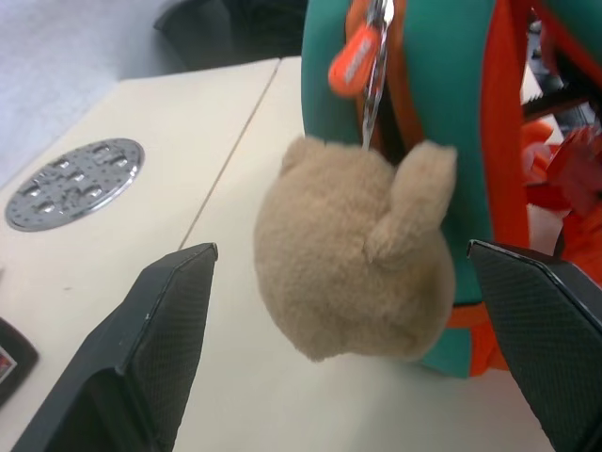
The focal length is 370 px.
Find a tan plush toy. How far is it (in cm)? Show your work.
Location: (353, 254)
Edges: (352, 353), (355, 146)
Size in pixels = sqrt((355 - 352)**2 + (353 - 146)**2) = 207 px
True size ~ 6.2 cm
Distance = focal length * true size / size in pixels = 370 * 6.2 / 207 = 11.1 cm
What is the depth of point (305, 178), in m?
0.11
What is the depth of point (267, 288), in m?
0.12
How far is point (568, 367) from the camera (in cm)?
6.6
